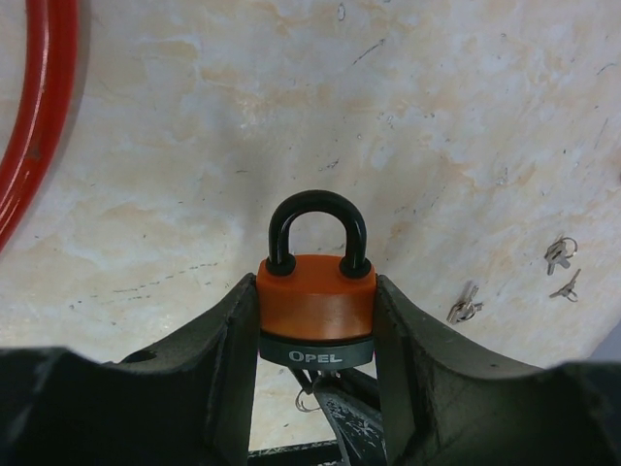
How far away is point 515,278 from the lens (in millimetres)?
344

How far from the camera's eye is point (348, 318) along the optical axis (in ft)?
0.43

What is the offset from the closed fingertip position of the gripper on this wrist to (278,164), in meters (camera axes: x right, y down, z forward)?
(-0.018, -0.052, 0.033)

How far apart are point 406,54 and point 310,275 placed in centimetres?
12.2

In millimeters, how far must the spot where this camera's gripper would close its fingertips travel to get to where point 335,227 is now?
73

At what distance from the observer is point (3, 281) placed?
0.15m

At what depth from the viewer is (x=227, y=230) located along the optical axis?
7.39 inches

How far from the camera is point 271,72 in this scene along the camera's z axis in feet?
0.52

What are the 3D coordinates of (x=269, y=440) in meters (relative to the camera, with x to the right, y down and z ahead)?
(-0.037, 0.164, 0.299)

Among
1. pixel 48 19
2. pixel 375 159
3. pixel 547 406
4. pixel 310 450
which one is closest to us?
pixel 547 406

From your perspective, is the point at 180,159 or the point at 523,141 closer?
the point at 180,159

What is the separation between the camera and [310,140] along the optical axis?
18.3 centimetres

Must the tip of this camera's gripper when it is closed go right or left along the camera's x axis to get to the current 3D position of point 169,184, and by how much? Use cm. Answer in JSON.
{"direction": "left", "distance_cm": 6.4}

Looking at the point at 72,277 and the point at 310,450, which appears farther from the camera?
the point at 310,450

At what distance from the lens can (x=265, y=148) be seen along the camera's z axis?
17.5 cm

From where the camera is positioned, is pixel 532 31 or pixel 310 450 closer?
pixel 532 31

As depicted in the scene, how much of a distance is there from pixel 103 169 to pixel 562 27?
256mm

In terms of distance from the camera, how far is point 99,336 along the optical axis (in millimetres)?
186

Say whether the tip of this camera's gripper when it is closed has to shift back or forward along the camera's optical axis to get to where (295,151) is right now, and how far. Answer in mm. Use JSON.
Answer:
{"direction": "forward", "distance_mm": 34}

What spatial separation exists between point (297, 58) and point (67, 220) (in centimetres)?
11.6

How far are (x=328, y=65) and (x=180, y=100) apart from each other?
66mm

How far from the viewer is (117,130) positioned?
145 millimetres

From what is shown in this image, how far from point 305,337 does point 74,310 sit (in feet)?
0.37

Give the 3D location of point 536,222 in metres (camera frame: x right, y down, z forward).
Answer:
(0.183, -0.009, 0.312)

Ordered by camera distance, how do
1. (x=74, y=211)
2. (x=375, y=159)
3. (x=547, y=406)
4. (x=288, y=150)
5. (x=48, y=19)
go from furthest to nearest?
(x=375, y=159), (x=288, y=150), (x=74, y=211), (x=48, y=19), (x=547, y=406)

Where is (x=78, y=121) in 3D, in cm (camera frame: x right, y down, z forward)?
(-8.7, -4.1, 13.7)

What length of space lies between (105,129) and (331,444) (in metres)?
0.33
